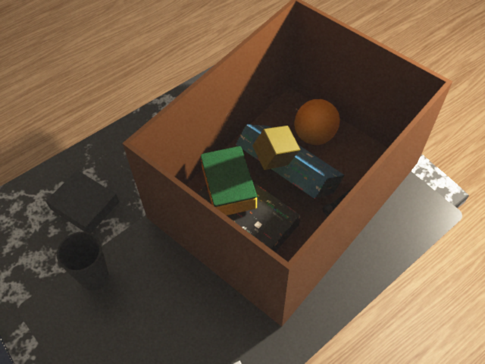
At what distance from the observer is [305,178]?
936 mm

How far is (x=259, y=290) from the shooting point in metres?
0.841

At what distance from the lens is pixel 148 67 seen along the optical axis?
2023mm

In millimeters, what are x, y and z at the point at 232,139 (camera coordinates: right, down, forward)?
(-19, -79, 1077)

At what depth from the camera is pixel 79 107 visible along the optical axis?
6.333 feet

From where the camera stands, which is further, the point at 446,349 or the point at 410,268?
the point at 410,268

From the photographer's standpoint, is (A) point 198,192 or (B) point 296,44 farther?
(B) point 296,44

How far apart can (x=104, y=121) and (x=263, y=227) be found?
1112 mm

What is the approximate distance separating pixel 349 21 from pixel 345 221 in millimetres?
1489

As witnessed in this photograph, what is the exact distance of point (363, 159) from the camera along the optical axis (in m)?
1.052

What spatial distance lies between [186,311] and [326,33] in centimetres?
51.5

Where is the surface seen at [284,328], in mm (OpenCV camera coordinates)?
(65, 228, 889)

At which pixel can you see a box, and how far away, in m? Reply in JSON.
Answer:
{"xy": [299, 167], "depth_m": 0.940}

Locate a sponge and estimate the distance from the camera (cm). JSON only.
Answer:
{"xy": [229, 180], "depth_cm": 93.4}

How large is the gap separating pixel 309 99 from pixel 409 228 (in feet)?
1.065

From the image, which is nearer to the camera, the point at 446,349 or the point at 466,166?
the point at 446,349

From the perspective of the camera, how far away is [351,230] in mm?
893

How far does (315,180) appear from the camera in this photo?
92.8 cm

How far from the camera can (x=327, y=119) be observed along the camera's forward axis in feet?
3.306
